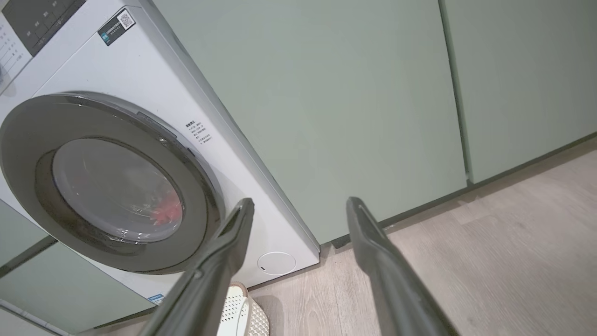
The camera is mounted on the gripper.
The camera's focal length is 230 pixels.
Operator: Who's farther from the camera here, the spot at pixel column 111, row 300 or the spot at pixel column 318, row 123?
Robot: the spot at pixel column 111, row 300
Operator: Who's farther from the camera here, the spot at pixel column 75, row 234 or the spot at pixel column 408, row 102?
Robot: the spot at pixel column 75, row 234
Operator: Who's farther from the camera here, the spot at pixel column 127, row 222 or the spot at pixel column 245, row 170?
Robot: the spot at pixel column 127, row 222
Operator: What's the range from the camera to the spot at pixel column 431, row 148?
Robot: 527 millimetres
Operator: The spot at pixel column 318, row 123 is how far from the spot at pixel column 111, row 300?
Robot: 988 millimetres
